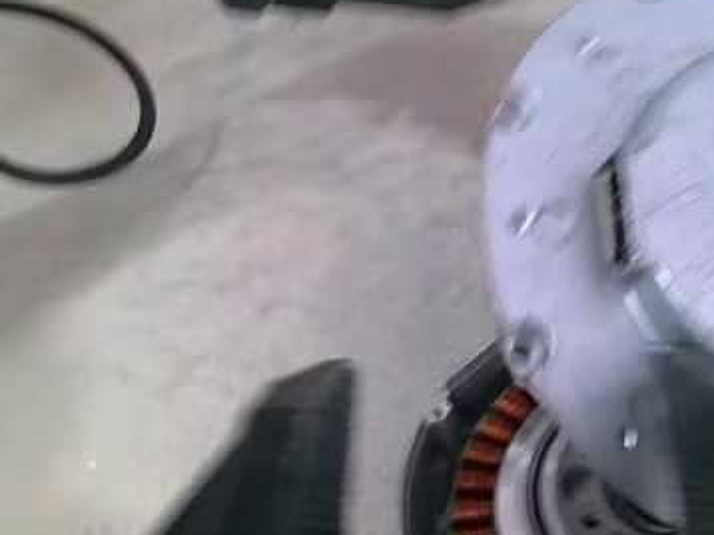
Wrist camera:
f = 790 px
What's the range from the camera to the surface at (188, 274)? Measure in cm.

22.8 cm

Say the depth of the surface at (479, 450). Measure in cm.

12.2 cm

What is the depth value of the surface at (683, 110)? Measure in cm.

10.3 cm

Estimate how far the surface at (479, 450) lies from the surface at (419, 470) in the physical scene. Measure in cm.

1.1 cm

